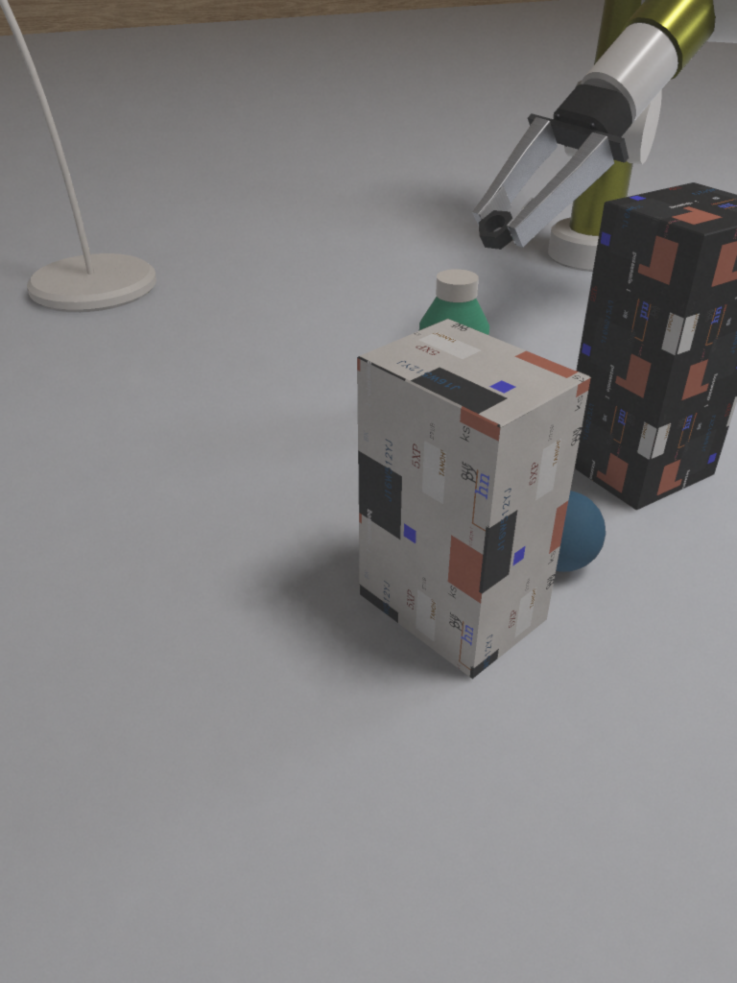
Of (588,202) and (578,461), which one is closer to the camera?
(578,461)

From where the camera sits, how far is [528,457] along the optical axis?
1.183 ft

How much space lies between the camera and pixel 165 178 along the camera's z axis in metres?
1.234

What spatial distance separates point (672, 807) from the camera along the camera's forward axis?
0.365 m

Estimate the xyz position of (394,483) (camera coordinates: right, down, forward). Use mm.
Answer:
(13, -4, 405)

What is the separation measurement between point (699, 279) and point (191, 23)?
10.169 feet

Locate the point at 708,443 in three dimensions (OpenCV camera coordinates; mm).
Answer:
(236, -33, 552)

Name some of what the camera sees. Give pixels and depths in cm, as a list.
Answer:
- box (463, 487): 36.6 cm

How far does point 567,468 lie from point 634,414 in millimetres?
150

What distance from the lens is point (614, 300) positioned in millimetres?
502

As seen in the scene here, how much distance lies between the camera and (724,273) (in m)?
0.461

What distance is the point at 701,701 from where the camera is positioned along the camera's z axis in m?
0.414

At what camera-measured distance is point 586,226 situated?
2.951 feet

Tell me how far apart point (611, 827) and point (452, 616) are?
0.401 feet

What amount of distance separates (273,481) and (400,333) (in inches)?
10.57

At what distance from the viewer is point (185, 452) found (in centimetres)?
60.6

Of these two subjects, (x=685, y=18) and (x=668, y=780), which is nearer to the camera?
(x=668, y=780)

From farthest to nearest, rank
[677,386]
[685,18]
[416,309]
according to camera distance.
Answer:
1. [416,309]
2. [685,18]
3. [677,386]
